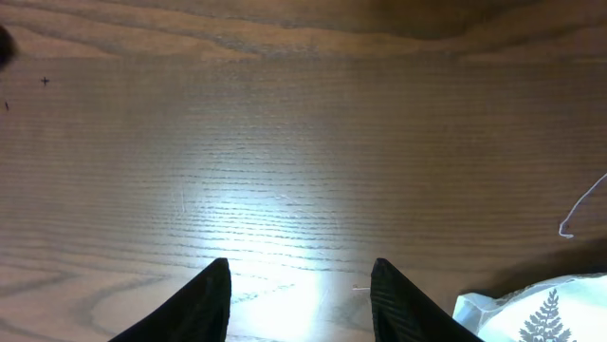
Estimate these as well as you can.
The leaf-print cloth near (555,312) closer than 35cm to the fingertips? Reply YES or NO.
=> YES
